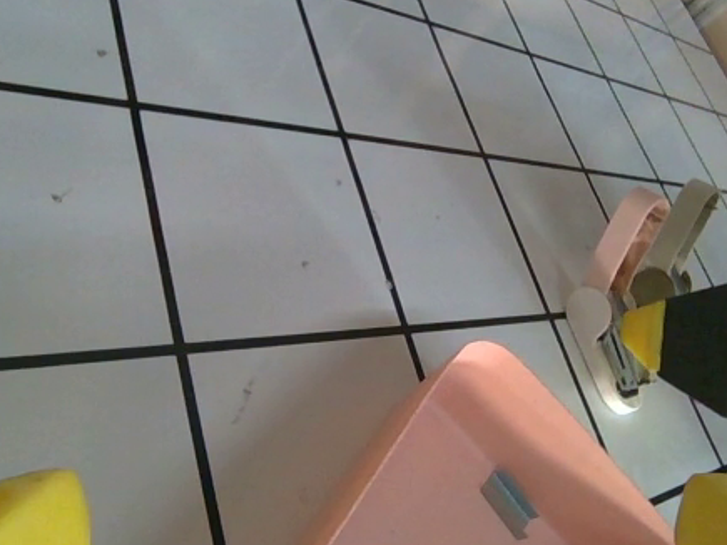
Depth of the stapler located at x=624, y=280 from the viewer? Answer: roughly 34.0cm
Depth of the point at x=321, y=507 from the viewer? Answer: roughly 22.2cm
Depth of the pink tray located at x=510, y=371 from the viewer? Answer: roughly 24.3cm
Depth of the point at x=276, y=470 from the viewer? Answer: roughly 22.0cm
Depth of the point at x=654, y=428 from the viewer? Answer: roughly 34.9cm
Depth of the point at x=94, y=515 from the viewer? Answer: roughly 18.3cm
